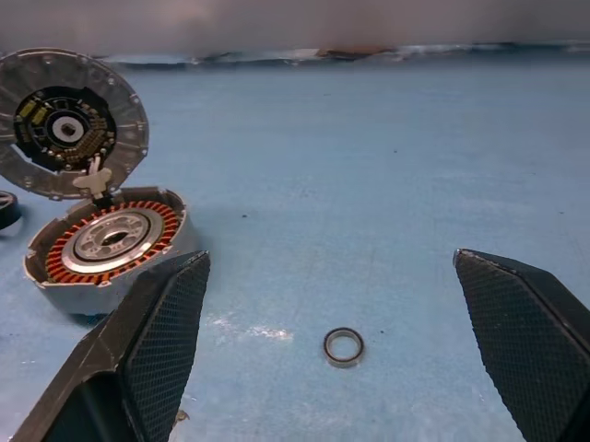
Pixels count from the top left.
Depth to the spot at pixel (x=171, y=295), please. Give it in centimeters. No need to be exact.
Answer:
8cm.
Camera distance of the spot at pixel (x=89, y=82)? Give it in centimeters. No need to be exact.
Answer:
22cm.
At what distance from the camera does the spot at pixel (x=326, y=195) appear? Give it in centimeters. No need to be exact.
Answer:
29cm.
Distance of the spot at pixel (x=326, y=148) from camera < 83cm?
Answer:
Yes.
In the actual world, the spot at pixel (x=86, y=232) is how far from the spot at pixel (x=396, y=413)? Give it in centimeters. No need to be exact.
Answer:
21cm.
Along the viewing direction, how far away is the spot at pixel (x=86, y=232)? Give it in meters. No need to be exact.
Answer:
0.24m.
